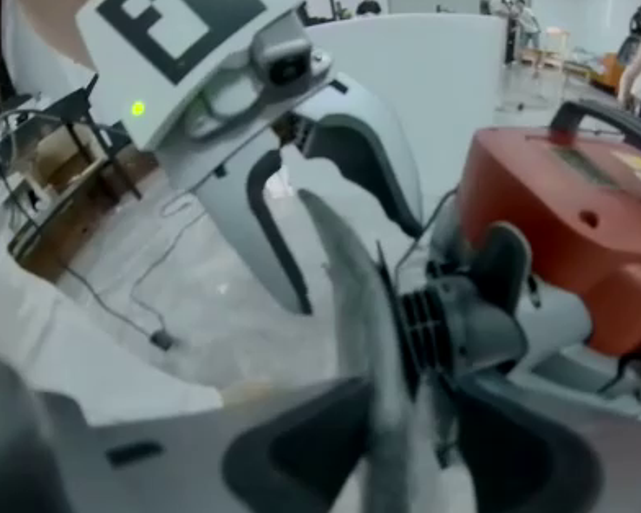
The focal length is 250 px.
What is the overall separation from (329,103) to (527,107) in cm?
242.6

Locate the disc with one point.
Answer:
[370,504]

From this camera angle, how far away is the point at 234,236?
133mm

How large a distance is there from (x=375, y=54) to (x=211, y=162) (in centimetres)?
71.7

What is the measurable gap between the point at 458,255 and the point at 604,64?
5.589 m

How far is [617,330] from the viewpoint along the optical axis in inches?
2.63

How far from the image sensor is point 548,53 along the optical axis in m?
1.263

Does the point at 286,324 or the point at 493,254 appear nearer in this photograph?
the point at 493,254

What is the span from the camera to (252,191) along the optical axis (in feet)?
0.435

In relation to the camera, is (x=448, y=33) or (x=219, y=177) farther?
(x=448, y=33)

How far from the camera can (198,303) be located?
2.670 ft

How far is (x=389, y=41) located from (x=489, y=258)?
29.27 inches

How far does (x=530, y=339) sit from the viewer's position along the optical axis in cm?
9.4

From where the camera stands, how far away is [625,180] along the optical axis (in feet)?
0.264

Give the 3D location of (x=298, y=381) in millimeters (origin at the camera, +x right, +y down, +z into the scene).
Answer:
(-61, 277, 536)

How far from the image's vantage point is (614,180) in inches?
3.27

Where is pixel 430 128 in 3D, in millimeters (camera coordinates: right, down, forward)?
(327, -420, 678)

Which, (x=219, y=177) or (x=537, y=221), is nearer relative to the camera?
(x=537, y=221)

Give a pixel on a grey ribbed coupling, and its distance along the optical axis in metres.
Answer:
(452,316), 0.112 metres
